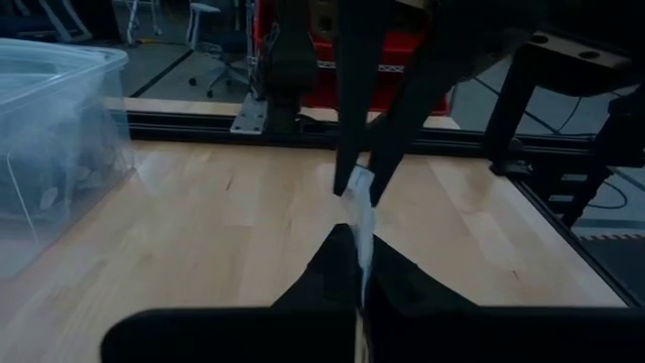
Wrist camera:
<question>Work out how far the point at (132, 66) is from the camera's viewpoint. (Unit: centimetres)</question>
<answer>It's about 339.4 cm away.</answer>
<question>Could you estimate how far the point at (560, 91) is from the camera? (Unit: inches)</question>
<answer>I'd say 6.1 in.</answer>
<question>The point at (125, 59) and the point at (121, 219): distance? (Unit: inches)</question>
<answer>Close to 7.3 in.</answer>
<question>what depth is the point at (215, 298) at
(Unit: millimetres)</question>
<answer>Its depth is about 286 mm.</answer>
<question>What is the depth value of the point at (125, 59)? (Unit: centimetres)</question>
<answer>Approximately 37.8 cm.</answer>
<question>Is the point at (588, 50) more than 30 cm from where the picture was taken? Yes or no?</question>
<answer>no</answer>
